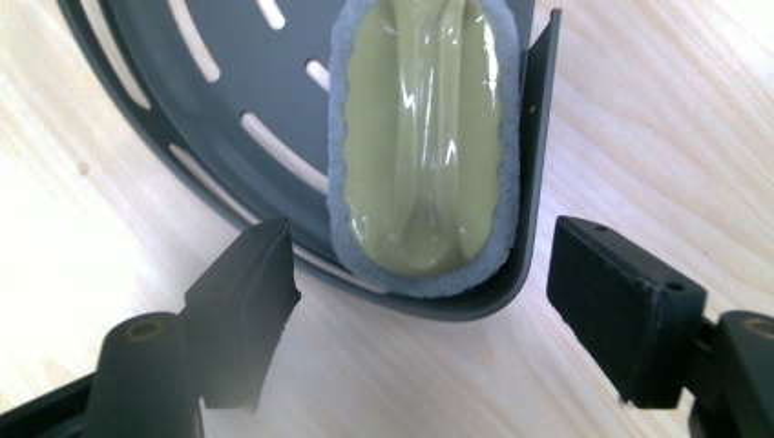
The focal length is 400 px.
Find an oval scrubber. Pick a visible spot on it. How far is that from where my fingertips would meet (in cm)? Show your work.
Where the fingertips would meet: at (417, 241), depth ≈ 11.2 cm
Oval scrubber: at (422, 112), depth ≈ 14.3 cm
Ahead = object depth - fingertip depth = 14.3 - 11.2 = 3.1 cm
Right of the fingertips ≈ 0.4 cm
Down from the fingertips ≈ -4.5 cm
Distance = sqrt(ahead^2 + right^2 + down^2) = sqrt(3.1^2 + 0.4^2 + (-4.5)^2) = 5.5 cm
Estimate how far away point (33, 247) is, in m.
0.199
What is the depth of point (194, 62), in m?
0.192
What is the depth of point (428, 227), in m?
0.148
